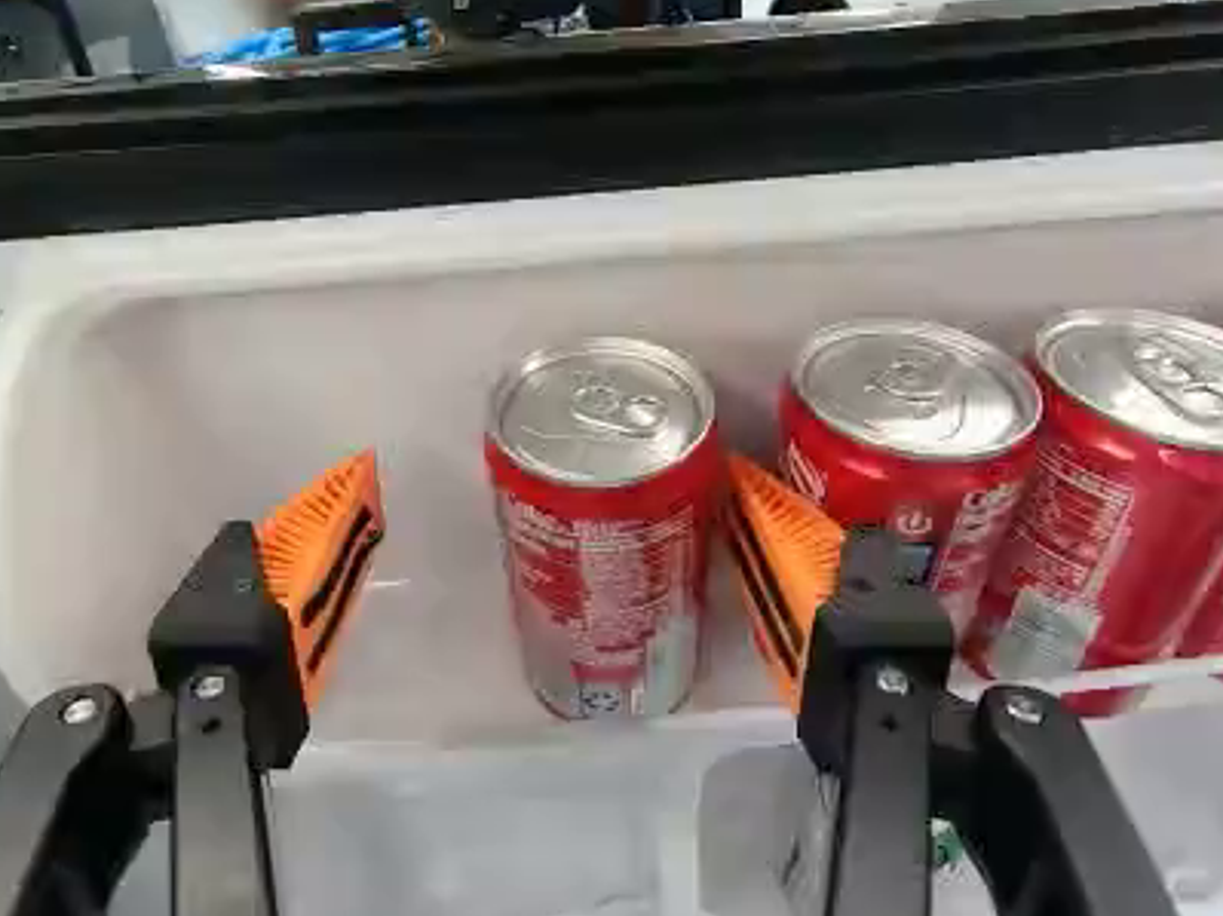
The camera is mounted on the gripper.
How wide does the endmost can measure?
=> 53 millimeters
